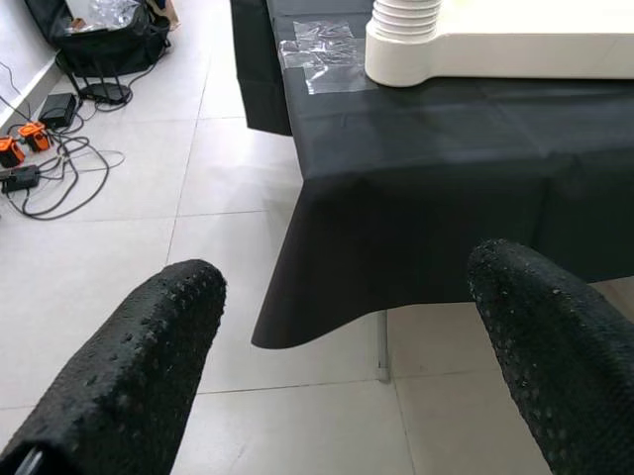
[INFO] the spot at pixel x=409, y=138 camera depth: 0.268 m.
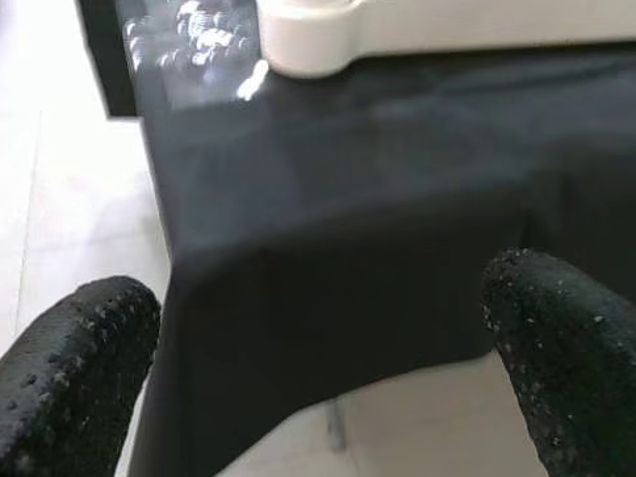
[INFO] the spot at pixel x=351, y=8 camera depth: 0.271 m.
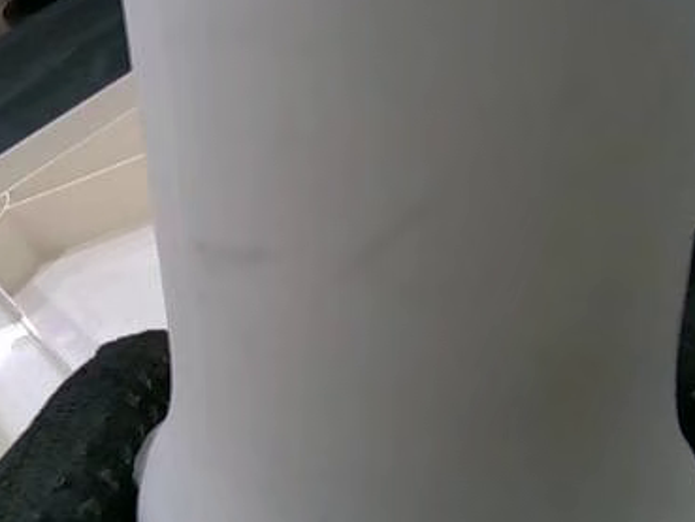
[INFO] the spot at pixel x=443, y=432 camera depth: 0.059 m.
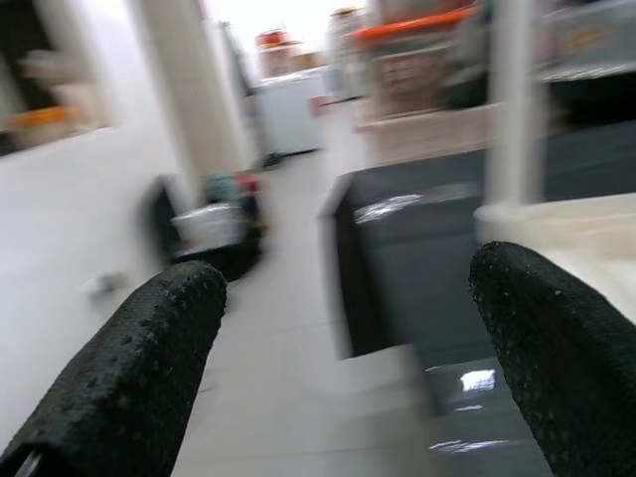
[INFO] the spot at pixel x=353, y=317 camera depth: 0.932 m.
